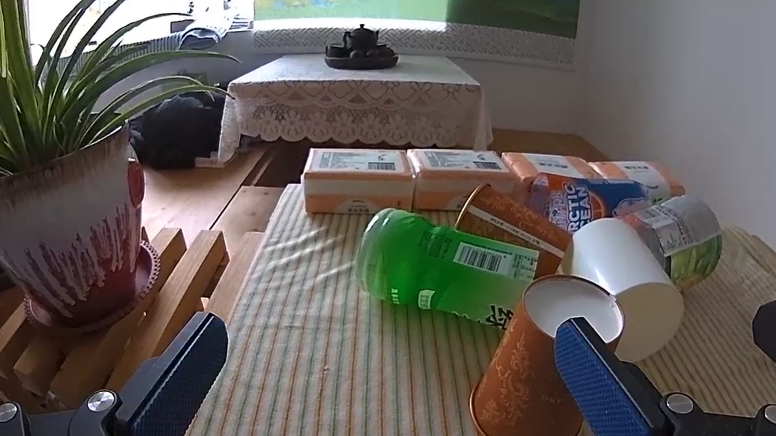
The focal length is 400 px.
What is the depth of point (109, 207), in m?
0.231
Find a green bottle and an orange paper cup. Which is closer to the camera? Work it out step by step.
Green bottle: at (442, 269), depth ≈ 25.1 cm
Orange paper cup: at (526, 385), depth ≈ 16.4 cm
Depths: 16.4 < 25.1
Answer: orange paper cup
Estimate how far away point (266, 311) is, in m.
0.273
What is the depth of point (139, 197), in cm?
27.1
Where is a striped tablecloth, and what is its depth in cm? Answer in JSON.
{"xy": [325, 405], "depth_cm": 20.6}
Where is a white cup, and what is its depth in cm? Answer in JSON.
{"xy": [623, 282], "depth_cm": 21.0}
